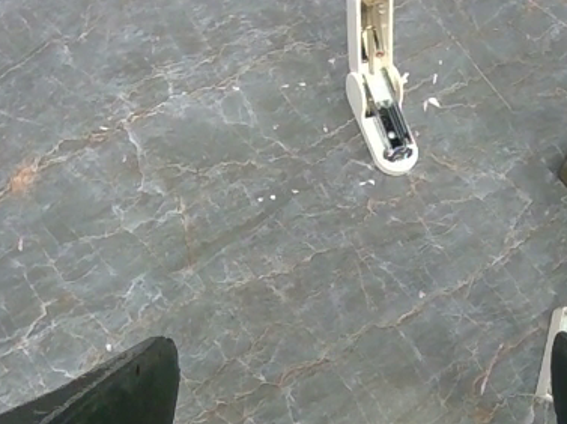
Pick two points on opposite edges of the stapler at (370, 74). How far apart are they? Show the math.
Actual size: about 3.1 cm
Edge pixels: (347, 79), (397, 70)
Apparent size = sqrt((397 - 347)^2 + (79 - 70)^2) = 51 px
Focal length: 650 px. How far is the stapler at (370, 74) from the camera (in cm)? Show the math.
Distance from the camera = focal length * actual size / apparent size = 650 * 3.1 / 51 = 39.5 cm
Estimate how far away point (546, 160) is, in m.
0.427
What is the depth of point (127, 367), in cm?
12.0
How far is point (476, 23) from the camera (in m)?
0.443
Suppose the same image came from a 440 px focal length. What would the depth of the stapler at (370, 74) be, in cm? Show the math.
Distance from the camera = focal length * actual size / apparent size = 440 * 3.1 / 51 = 26.7 cm
